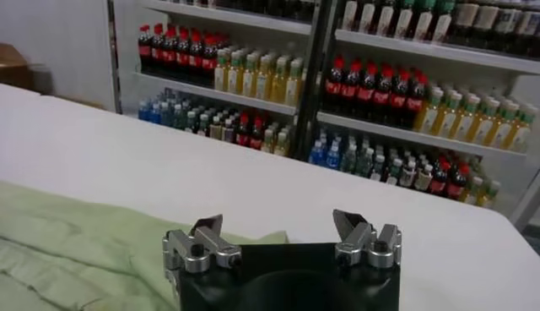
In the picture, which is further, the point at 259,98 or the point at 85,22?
the point at 85,22

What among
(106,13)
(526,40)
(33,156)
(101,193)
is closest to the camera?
(101,193)

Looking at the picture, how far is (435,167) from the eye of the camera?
1.294 m

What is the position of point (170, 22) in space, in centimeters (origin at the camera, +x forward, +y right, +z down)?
(166.4, -61.7, -81.5)

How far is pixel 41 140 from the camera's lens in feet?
1.842

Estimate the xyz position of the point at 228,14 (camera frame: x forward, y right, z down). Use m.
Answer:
(1.252, -0.202, -0.646)

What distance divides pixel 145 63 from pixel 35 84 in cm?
176.7

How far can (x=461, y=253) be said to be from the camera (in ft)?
1.446

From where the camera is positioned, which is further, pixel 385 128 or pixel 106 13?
pixel 106 13

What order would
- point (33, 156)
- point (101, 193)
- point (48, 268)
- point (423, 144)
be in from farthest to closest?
1. point (423, 144)
2. point (33, 156)
3. point (101, 193)
4. point (48, 268)

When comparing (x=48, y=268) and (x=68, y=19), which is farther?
(x=68, y=19)

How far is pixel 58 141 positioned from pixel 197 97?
1148 mm

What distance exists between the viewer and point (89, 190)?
1.467ft

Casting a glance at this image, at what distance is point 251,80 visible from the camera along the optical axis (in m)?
1.347

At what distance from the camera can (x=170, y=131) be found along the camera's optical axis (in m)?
0.684

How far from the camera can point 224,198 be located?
18.86 inches

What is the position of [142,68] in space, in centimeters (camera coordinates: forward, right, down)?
(148.0, -69.7, -47.7)

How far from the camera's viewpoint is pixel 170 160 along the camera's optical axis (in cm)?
56.2

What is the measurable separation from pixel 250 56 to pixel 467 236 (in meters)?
1.130

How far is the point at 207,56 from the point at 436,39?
3.319 ft

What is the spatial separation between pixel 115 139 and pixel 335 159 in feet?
3.270

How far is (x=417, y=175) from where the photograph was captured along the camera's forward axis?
1311 millimetres

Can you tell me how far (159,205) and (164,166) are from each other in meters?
0.120
